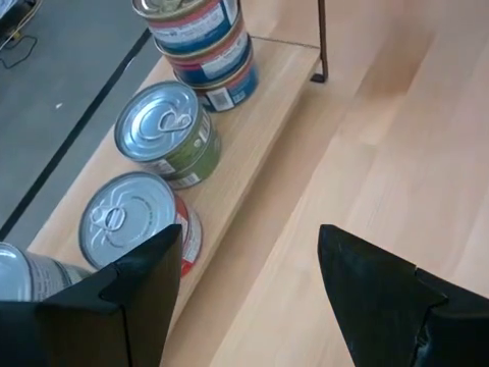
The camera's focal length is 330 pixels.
**Question:** How far are you from the green tin at pixel (168,127)? Measure from the fingertips. (in centimeters) Format: JSON
**Answer:** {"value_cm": 19.7}

